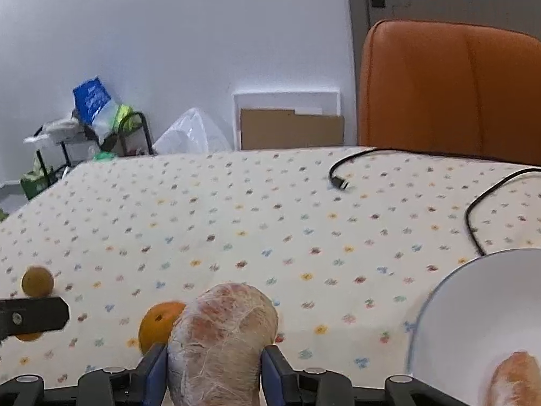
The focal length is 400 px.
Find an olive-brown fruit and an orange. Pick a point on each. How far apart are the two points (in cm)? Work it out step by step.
Olive-brown fruit: at (37, 281), depth ≈ 29.7 cm
Orange: at (156, 327), depth ≈ 21.3 cm
Difference across the image ≈ 11.2 cm
Depth difference = 29.7 - 21.3 = 8.4 cm
Straight-line distance = sqrt(difference across the image^2 + depth difference^2) = sqrt(11.2^2 + 8.4^2) = 14.0 cm
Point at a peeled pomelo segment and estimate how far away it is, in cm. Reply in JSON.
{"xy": [223, 375], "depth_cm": 12.1}
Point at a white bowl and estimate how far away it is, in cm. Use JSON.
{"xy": [474, 311], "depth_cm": 18.7}
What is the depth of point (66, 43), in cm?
174.0
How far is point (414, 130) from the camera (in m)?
0.461
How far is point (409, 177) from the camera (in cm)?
36.8
